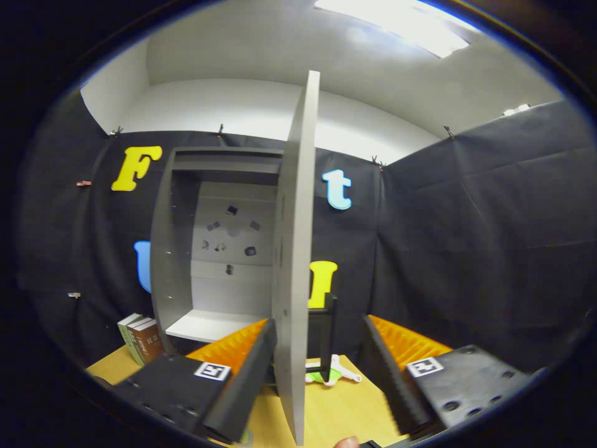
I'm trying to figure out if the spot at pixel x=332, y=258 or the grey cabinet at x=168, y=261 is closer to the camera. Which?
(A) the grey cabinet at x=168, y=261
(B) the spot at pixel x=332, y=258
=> (A) the grey cabinet at x=168, y=261
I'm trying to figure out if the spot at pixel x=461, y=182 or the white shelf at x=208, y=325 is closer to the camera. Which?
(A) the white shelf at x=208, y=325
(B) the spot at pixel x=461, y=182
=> (A) the white shelf at x=208, y=325
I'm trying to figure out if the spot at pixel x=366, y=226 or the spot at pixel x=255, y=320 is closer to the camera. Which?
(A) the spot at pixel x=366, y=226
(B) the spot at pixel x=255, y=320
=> (B) the spot at pixel x=255, y=320
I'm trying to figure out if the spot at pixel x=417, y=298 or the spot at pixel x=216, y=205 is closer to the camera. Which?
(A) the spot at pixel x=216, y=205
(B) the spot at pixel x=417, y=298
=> (A) the spot at pixel x=216, y=205
